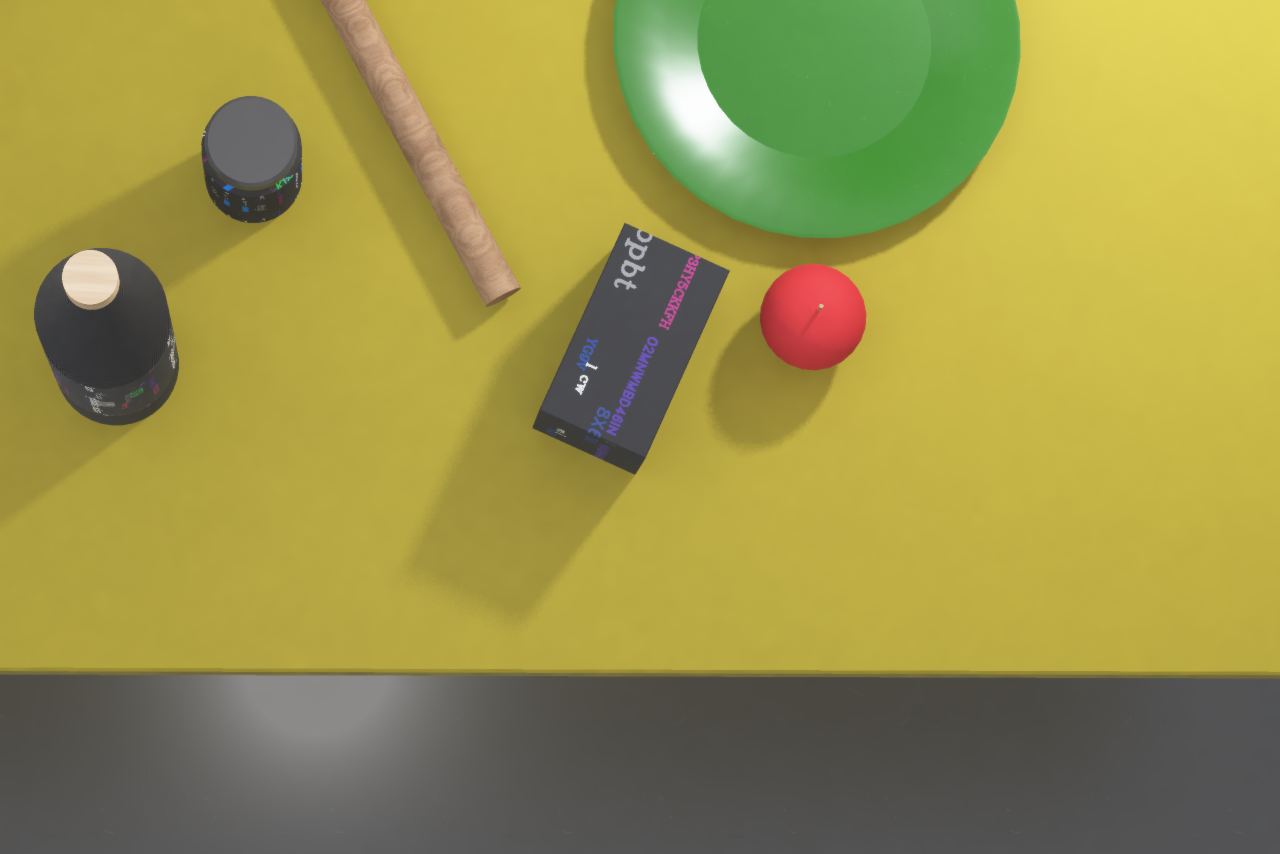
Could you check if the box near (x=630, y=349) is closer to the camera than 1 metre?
no
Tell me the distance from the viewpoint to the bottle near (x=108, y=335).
roughly 2.21 metres
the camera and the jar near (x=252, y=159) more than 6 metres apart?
no
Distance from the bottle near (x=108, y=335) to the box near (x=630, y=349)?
roughly 0.34 metres
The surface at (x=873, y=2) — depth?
roughly 2.51 metres
